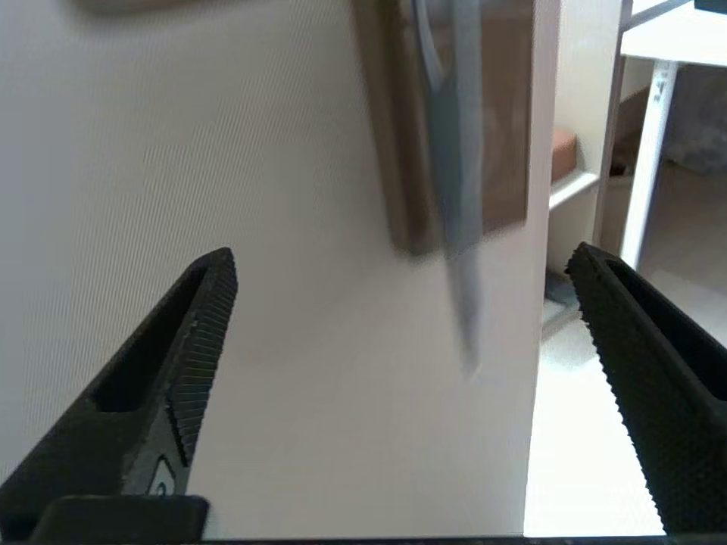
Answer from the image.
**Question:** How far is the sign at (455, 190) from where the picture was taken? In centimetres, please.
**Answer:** 23.7 cm

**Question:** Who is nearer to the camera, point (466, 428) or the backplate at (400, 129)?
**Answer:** The backplate at (400, 129)

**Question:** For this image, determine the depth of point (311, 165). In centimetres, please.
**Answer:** 22.3 cm

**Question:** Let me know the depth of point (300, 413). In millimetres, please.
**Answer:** 311 mm

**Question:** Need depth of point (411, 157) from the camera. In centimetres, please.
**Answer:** 22.1 cm

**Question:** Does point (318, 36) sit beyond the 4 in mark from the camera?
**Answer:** Yes

